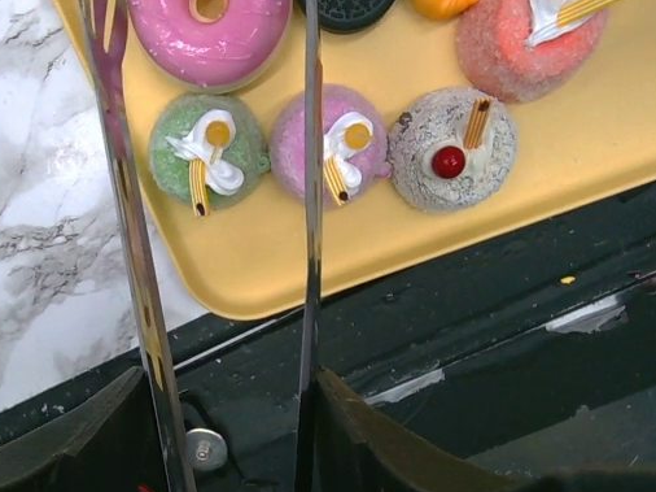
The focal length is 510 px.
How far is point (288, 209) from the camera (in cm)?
25.8
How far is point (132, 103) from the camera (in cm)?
24.4
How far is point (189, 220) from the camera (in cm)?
26.3
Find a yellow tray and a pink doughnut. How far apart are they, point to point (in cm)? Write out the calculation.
Yellow tray: pixel (591, 136), depth: about 23.6 cm
Pink doughnut: pixel (214, 43), depth: about 20.6 cm
Gap across the image: about 17.7 cm
Depth gap = 23.6 - 20.6 = 3.0 cm
Total distance = sqrt(gap across the image^2 + depth gap^2) = sqrt(17.7^2 + 3.0^2) = 18.0 cm
